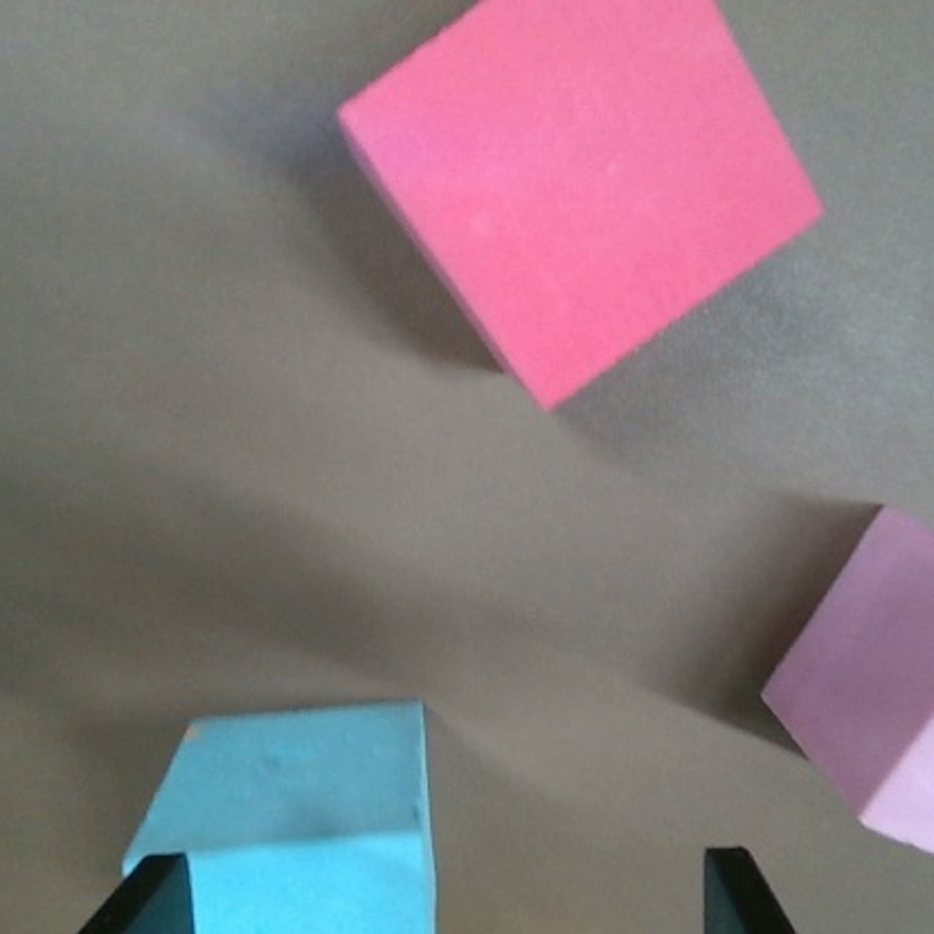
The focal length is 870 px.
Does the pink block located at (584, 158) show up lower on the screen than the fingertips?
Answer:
no
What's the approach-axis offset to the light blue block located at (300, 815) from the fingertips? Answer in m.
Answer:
0.025
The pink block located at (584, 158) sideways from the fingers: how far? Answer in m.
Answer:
right: 0.023
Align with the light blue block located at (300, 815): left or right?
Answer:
left
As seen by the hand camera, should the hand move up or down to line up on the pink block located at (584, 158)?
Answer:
up
